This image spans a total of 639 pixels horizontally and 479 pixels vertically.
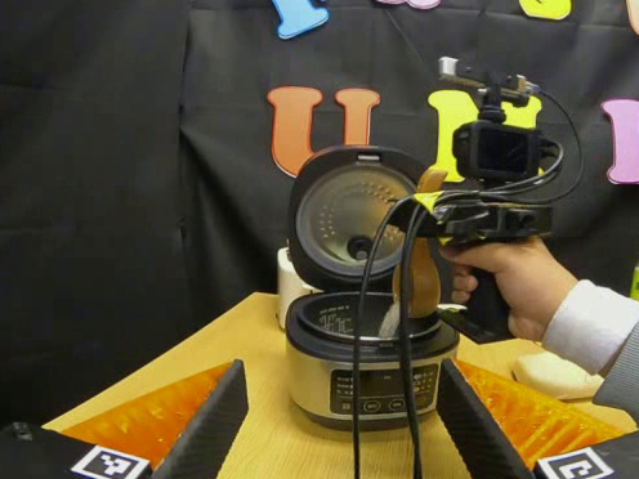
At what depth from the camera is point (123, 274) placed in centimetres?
99.1

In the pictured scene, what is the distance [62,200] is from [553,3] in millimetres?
1531

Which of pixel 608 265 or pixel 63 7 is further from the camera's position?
pixel 608 265

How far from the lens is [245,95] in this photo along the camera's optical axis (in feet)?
3.61

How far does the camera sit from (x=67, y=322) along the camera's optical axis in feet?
2.78

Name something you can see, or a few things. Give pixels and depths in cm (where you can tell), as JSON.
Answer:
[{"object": "white cylinder", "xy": [285, 290]}, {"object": "rice cooker", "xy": [374, 370], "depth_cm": 42.5}, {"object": "wooden spoon", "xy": [420, 278]}]

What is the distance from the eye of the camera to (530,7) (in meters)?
0.95

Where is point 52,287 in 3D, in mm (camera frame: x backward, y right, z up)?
(-811, -627, -148)

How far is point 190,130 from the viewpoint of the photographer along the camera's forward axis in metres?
1.11

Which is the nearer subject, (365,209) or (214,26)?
(365,209)

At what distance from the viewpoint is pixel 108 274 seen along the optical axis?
0.95 metres

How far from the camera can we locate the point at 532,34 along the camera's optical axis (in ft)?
3.17

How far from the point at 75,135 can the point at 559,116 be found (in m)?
1.31

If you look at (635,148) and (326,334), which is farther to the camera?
(635,148)

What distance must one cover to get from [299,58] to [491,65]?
567mm

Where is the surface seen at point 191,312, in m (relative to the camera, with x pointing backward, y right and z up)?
(-1.211, -0.396, -0.261)

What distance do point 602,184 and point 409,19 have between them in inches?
31.72

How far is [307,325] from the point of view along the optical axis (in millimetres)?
489
